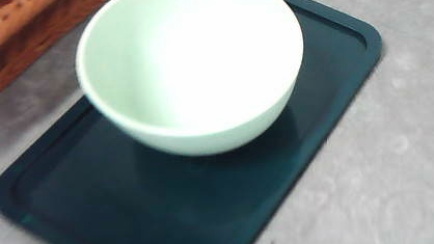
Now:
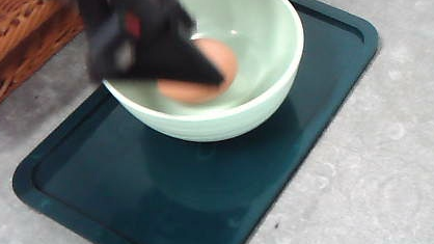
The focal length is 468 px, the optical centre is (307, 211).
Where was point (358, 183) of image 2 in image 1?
[359, 199]
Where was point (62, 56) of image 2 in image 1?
[46, 60]
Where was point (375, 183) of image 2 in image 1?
[377, 199]
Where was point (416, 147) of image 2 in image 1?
[421, 161]
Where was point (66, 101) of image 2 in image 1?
[50, 108]
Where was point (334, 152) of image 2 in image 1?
[334, 166]
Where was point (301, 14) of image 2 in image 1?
[300, 16]
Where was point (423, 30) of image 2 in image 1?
[429, 35]
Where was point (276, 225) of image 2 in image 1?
out of view
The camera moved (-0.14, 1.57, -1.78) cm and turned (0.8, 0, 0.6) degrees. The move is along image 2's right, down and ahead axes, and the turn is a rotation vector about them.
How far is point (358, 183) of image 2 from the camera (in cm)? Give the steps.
Match in image 1: (359, 199)
Lens distortion: small
Without the rotation = (359, 199) rotated by (-0.8, 0, -0.6) degrees = (359, 205)
Shift in y = 205 - 183 = 22 px
Pixels from centre = 205 - 211 = -6 px
Depth = (focal length * move down - pixels from centre * move ahead) / shift = (468 * 1.57 - (-6) * (-1.78)) / 22 = (734.76 - 10.68) / 22 = 724.08 / 22 = 32.9 cm
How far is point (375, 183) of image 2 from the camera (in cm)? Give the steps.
Match in image 1: (377, 199)
Lens distortion: small
Without the rotation = (377, 199) rotated by (-0.8, 0, -0.6) degrees = (377, 205)
Shift in y = 205 - 183 = 22 px
Pixels from centre = 205 - 211 = -6 px
Depth = (focal length * move down - pixels from centre * move ahead) / shift = (468 * 1.57 - (-6) * (-1.78)) / 22 = (734.76 - 10.68) / 22 = 724.08 / 22 = 32.9 cm
